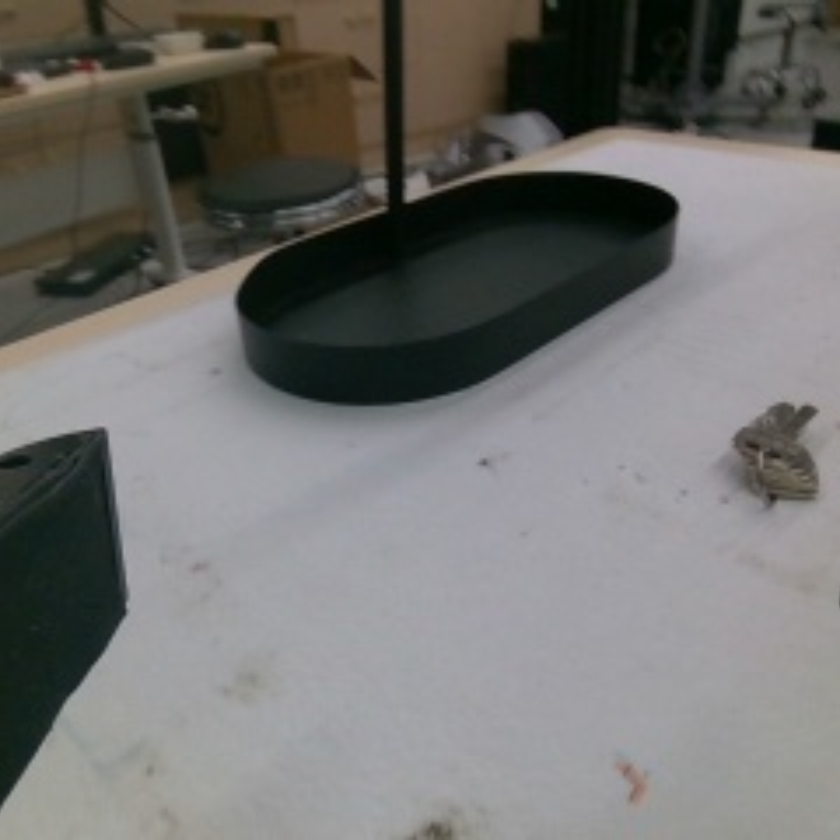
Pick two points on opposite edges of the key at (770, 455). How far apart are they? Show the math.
Actual span ≈ 2.8 cm
Endpoints: (740, 455), (813, 455)
Apparent span = 813 - 740 = 73 px
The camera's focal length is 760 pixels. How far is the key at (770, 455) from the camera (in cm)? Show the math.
Depth = focal length * actual span / apparent span = 760 * 2.8 / 73 = 29.2 cm
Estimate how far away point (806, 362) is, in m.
0.358
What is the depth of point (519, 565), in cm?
24.4
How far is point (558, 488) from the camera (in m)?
0.280
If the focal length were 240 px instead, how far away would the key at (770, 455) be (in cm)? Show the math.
Depth = focal length * actual span / apparent span = 240 * 2.8 / 73 = 9.2 cm
